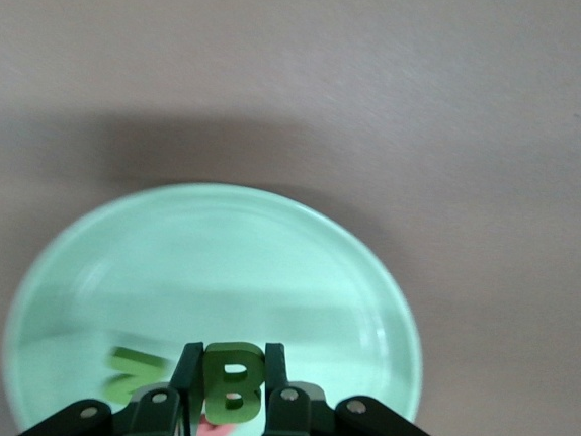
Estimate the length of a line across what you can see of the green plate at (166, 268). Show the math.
Real span ≈ 17.8 cm
Edge pixels: (12, 308), (404, 299)
Span in pixels = √((404 - 12)² + (308 - 299)²) = 392 px
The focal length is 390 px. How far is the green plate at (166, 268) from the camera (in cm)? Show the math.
Distance from the camera = focal length · real span / span in pixels = 390 · 17.8 / 392 = 17.7 cm
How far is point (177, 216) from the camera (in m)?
0.184
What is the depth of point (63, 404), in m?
0.205
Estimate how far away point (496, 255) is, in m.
0.193
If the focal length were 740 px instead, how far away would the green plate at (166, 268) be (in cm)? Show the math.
Distance from the camera = focal length · real span / span in pixels = 740 · 17.8 / 392 = 33.6 cm
